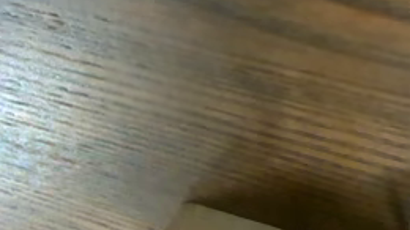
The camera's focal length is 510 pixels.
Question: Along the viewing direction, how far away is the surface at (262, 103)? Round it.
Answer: around 0.11 metres

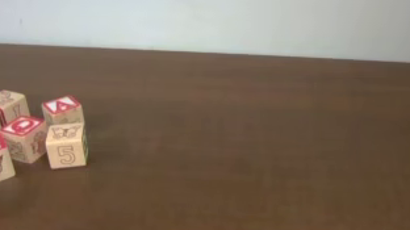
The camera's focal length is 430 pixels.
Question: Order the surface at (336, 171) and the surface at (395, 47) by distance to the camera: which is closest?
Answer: the surface at (336, 171)

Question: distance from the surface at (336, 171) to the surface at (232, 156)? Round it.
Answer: around 0.10 metres

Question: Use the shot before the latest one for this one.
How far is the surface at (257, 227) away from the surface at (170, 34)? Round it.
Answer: around 0.05 metres

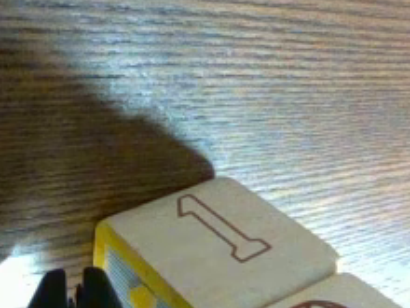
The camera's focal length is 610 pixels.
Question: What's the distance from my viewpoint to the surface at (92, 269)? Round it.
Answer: around 0.09 metres

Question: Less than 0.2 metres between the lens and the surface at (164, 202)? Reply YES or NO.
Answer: YES

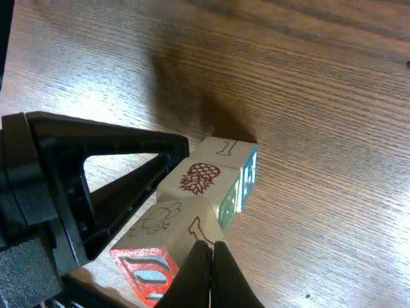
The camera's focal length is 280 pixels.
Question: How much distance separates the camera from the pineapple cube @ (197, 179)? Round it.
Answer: around 0.13 metres

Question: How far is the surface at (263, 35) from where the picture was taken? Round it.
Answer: around 0.14 metres

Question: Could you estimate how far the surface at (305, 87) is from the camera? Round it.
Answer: around 0.14 metres

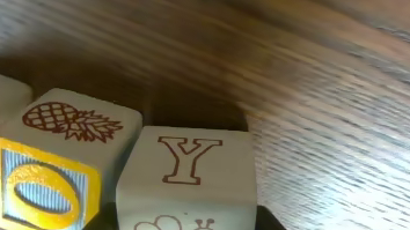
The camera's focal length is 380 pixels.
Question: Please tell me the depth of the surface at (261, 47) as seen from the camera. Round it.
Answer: around 0.10 metres

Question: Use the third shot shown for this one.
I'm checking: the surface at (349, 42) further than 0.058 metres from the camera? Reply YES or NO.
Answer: YES

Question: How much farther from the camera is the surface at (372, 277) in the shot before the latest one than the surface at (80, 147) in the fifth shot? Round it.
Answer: 0.08 metres

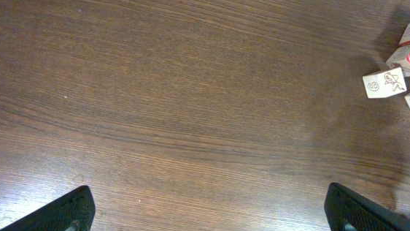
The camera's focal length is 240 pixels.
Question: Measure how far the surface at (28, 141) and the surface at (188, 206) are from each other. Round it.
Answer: around 0.22 metres

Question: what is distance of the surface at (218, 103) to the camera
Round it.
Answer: around 0.31 metres

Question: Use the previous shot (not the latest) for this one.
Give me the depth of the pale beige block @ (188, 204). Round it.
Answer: around 0.08 metres

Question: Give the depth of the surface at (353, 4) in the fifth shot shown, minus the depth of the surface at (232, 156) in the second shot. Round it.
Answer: -0.33 metres

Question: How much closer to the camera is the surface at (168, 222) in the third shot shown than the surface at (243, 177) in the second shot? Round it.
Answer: 0.29 metres

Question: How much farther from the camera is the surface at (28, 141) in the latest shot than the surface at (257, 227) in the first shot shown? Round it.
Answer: 0.17 metres

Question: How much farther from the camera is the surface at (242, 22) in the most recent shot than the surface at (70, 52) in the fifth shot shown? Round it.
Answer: 0.20 metres

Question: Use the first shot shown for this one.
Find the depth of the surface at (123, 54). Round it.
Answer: around 0.12 metres

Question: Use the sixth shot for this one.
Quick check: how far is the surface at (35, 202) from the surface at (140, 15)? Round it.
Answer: around 0.27 metres

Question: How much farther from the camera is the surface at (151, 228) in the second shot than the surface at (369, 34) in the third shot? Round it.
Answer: 0.20 metres

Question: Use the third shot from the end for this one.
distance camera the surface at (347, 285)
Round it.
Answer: around 0.18 metres

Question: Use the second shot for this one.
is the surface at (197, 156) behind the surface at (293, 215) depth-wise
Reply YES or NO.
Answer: YES

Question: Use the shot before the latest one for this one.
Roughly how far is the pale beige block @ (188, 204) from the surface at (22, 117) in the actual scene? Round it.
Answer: around 0.05 metres

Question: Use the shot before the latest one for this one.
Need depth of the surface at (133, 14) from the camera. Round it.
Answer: around 0.10 metres

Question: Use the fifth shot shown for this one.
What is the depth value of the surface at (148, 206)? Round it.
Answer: around 0.08 metres

